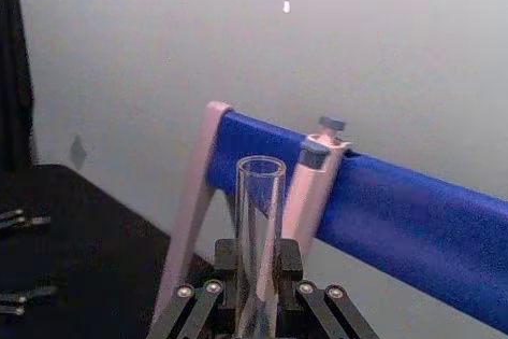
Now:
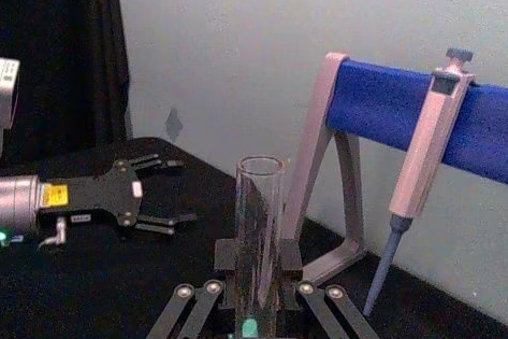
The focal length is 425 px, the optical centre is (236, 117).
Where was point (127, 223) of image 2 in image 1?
out of view
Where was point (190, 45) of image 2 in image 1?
[92, 69]
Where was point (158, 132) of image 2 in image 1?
[64, 159]
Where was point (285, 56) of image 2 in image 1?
[184, 90]
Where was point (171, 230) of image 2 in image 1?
[20, 310]
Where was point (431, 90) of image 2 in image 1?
[300, 163]
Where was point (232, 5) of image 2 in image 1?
[132, 31]
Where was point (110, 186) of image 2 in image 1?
out of view
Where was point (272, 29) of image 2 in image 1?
[171, 60]
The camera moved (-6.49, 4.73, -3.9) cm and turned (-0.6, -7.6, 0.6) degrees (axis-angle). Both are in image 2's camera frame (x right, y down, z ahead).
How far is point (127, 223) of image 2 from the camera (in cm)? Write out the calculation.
Match in image 1: out of view, so can't triangulate
Estimated depth ≈ 39.8 cm
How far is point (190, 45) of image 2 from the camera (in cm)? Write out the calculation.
Match in image 1: (92, 69)
Lens distortion: small
Without the rotation = (92, 69) rotated by (0.6, 7.6, -0.6) degrees = (152, 67)
Parallax in x = 152 - 190 = -38 px
Pixels from centre = 152 - 236 = -84 px
Depth = (focal length × move right - pixels from centre × move ahead) / parallax = (425 × (-6.49) - (-84) × (-3.9)) / (-38) = (-2758.25 - 327.6) / (-38) = -3085.85 / (-38) = 81.2 cm
